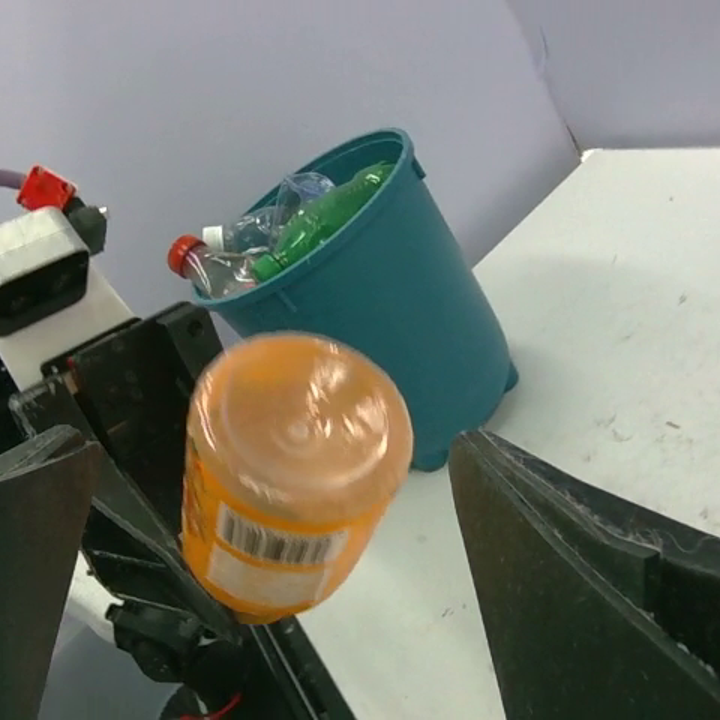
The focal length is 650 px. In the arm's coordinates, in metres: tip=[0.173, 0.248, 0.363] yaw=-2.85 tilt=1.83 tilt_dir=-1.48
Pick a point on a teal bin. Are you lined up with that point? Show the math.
Teal bin: pixel (383, 293)
Where the gripper would land if lowered vertically: (340, 511)
Offset right in the image ≈ -0.015 m (measured parallel to the ground, though from here the point appears right of the landing spot)
Offset up in the image ≈ 0.369 m
Image right, in the arm's axes = (cos(yaw), sin(yaw)) = (cos(-2.85), sin(-2.85)) = (-0.958, -0.287)
Image up, in the arm's axes = (-sin(yaw), cos(yaw)) = (0.287, -0.958)
Move = offset right × image right + offset up × image up = -0.015 × (-0.958, -0.287) + 0.369 × (0.287, -0.958) = (0.120, -0.349) m
Goal = tip + move = (0.173, 0.248) + (0.120, -0.349) = (0.293, -0.101) m
Distance to move = √(0.120² + (-0.349)²) = 0.369 m
Lined up (within 0.02 m)? 0.369 ≥ 0.02, so no
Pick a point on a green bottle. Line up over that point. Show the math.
Green bottle: pixel (326, 213)
Where the gripper would land if lowered vertically: (340, 511)
Offset right in the image ≈ -0.017 m
Offset up in the image ≈ 0.395 m
Image right, in the arm's axes = (cos(yaw), sin(yaw)) = (cos(-2.85), sin(-2.85)) = (-0.958, -0.287)
Image up, in the arm's axes = (-sin(yaw), cos(yaw)) = (0.287, -0.958)
Move = offset right × image right + offset up × image up = -0.017 × (-0.958, -0.287) + 0.395 × (0.287, -0.958) = (0.130, -0.374) m
Goal = tip + move = (0.173, 0.248) + (0.130, -0.374) = (0.303, -0.126) m
Distance to move = √(0.130² + (-0.374)²) = 0.396 m
Lined up before the move (within 0.02 m)? 0.396 ≥ 0.02, so no
